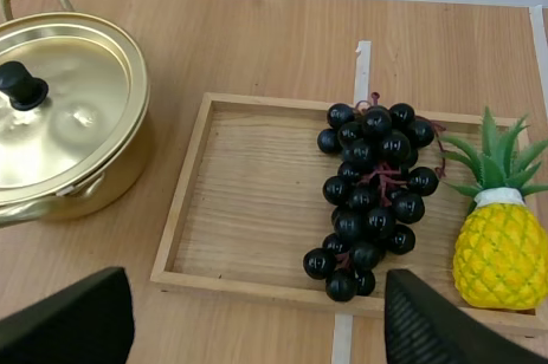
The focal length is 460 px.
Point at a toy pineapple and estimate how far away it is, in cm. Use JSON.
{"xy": [502, 254], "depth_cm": 26.8}
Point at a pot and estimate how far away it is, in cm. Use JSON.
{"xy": [39, 129], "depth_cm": 31.1}
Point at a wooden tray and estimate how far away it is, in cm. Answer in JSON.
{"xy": [250, 212], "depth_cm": 34.8}
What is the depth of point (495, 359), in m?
0.070
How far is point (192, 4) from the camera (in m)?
0.470
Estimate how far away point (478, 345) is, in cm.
7.5
